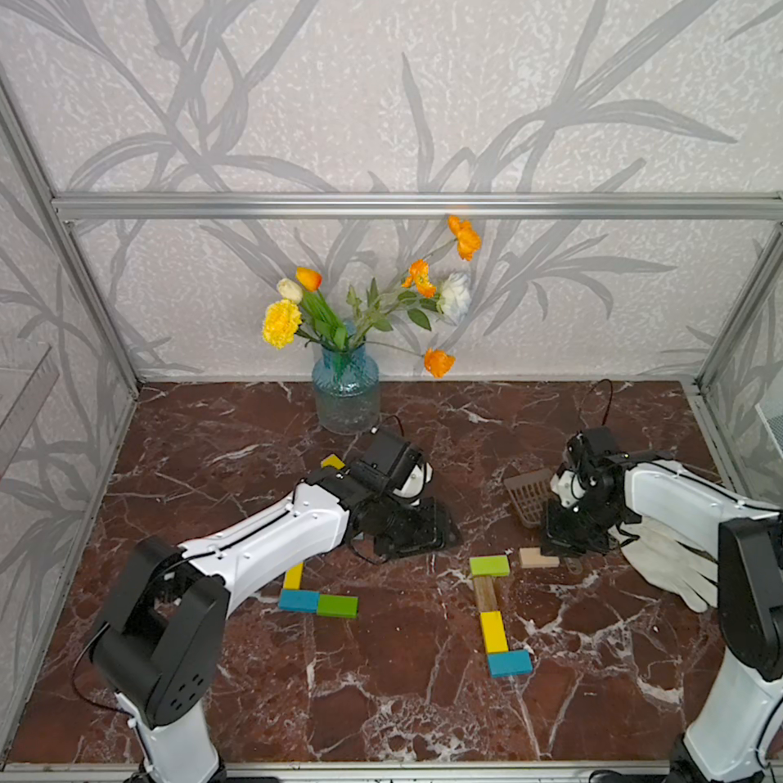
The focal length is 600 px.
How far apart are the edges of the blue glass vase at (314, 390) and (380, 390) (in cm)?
11.7
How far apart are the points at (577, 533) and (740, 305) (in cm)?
60.0
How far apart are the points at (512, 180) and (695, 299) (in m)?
0.443
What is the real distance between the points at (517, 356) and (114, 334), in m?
0.793
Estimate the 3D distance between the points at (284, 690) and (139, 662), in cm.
41.7
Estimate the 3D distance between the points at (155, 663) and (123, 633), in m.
0.041
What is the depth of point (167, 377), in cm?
126.2
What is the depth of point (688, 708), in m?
0.834
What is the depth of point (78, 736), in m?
0.811
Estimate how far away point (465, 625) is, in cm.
90.8
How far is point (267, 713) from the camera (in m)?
0.830
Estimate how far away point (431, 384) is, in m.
1.239
